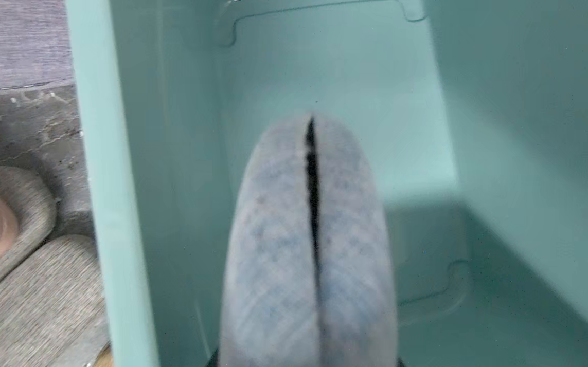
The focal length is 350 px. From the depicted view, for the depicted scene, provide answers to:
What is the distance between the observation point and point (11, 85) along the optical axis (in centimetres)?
22.8

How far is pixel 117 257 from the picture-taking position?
0.102m

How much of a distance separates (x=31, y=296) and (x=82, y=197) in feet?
0.219

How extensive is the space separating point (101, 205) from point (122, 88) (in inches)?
1.25

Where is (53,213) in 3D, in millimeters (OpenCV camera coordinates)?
(-167, 19, 251)

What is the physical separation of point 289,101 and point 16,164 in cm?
20.5

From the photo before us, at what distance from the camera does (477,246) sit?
0.897 ft

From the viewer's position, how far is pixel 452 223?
11.13 inches

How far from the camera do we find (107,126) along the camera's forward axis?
0.328 feet

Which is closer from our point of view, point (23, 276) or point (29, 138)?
point (23, 276)

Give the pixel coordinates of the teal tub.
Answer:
[527,113]

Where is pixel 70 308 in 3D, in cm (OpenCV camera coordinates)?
(-14.4, 7.4, 23.7)

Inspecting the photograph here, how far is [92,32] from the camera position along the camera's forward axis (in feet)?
0.321

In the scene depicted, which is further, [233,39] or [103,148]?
[233,39]

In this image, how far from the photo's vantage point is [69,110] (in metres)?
0.264

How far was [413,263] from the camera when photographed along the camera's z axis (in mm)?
282

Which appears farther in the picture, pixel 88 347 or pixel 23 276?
pixel 88 347

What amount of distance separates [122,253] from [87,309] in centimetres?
17.3
